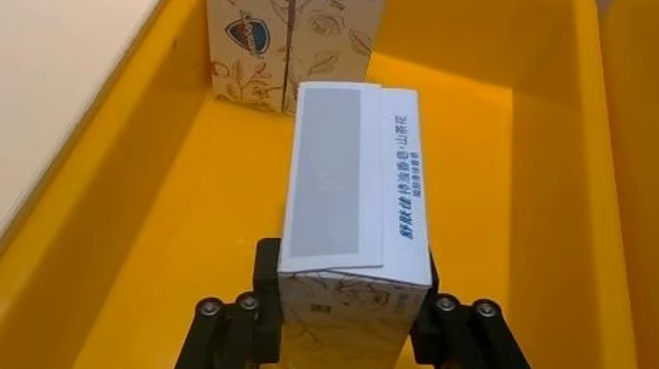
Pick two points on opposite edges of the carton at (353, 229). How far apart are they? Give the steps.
Actual span ≈ 3.5 cm
Endpoints: (284, 229), (425, 229)
Span in the image = 425 − 284 = 141 px
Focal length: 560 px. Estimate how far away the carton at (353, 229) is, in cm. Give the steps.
Depth = focal length × actual span ÷ span in the image = 560 × 3.5 ÷ 141 = 13.9 cm
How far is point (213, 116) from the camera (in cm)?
27.5
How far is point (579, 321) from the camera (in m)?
0.178
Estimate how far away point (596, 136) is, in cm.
21.1
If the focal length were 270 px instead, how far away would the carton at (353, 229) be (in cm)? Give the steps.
Depth = focal length × actual span ÷ span in the image = 270 × 3.5 ÷ 141 = 6.7 cm
